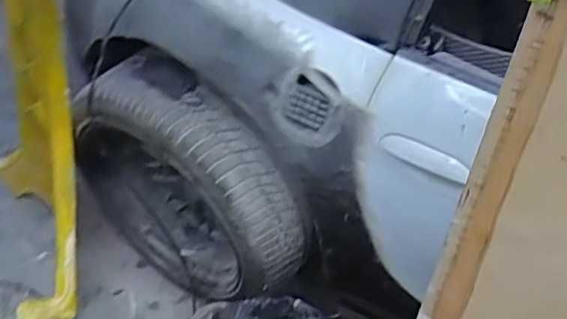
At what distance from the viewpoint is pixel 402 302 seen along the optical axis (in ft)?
4.23

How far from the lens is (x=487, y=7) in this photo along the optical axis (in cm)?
103.9

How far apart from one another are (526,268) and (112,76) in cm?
91.7

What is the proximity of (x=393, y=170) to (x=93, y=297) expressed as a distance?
1.07 metres

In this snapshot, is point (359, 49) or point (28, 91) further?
point (28, 91)

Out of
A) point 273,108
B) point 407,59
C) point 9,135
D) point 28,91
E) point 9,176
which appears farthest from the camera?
point 9,135

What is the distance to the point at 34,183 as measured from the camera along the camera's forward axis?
1802 mm

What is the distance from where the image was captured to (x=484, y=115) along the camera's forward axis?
0.93 meters

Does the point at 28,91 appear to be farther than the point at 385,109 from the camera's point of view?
Yes

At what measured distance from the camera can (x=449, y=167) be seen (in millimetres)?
947

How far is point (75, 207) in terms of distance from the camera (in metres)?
1.45

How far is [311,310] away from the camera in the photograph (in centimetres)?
138.9

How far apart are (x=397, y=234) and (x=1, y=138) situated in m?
1.69

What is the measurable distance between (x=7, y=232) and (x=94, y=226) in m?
0.40

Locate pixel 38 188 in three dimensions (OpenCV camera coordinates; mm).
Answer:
(-799, 94, 1815)

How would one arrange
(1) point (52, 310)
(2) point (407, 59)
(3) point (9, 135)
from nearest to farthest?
(2) point (407, 59) < (1) point (52, 310) < (3) point (9, 135)

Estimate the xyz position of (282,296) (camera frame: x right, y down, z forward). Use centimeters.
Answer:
(-0.3, 34.2, 139.0)

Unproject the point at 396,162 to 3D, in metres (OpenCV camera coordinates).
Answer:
(0.202, 0.005, 0.998)

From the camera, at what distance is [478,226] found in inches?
30.70

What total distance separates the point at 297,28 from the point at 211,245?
0.79 m

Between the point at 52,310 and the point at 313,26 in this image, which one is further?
the point at 52,310

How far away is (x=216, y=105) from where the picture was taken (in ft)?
4.13

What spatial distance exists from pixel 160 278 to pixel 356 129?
0.91 m
